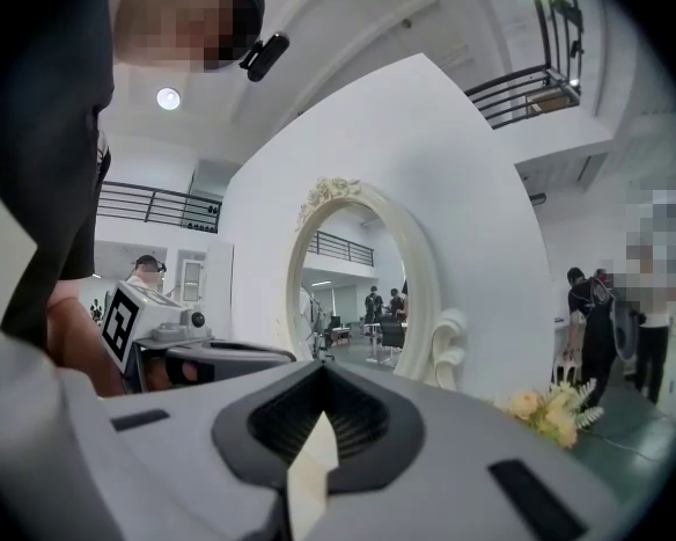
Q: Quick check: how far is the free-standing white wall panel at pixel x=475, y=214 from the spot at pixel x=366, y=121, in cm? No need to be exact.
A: 48 cm
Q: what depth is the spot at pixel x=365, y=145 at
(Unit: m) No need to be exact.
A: 0.48 m
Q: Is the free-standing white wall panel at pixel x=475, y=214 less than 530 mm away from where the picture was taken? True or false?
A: true
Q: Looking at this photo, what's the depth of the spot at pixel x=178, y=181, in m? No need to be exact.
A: 2.96 m
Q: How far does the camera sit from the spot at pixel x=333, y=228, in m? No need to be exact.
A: 0.56 m
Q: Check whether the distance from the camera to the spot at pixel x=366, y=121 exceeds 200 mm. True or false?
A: true
